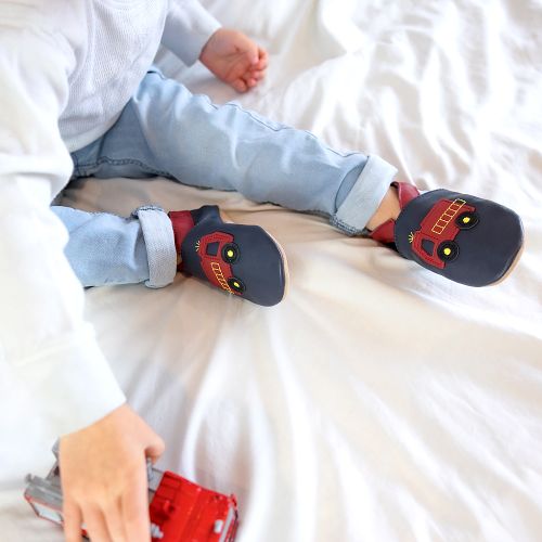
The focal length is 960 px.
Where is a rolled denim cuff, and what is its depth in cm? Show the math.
Location: (157, 245)
Edges: (151, 205), (165, 285)
Apparent size = √((165 - 151)² + (285 - 205)²) = 81 px
Real size ≈ 7.1 cm
Distance from the camera = focal length × real size / apparent size = 960 × 7.1 / 81 = 84.1 cm
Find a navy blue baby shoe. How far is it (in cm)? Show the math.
Location: (454, 234)
Edges: (381, 224), (519, 253)
Apparent size = √((519 - 381)² + (253 - 224)²) = 141 px
Real size ≈ 11.8 cm
Distance from the camera = focal length × real size / apparent size = 960 × 11.8 / 141 = 80.3 cm
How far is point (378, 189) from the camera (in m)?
0.852
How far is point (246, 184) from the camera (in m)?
0.886
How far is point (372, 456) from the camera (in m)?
0.750
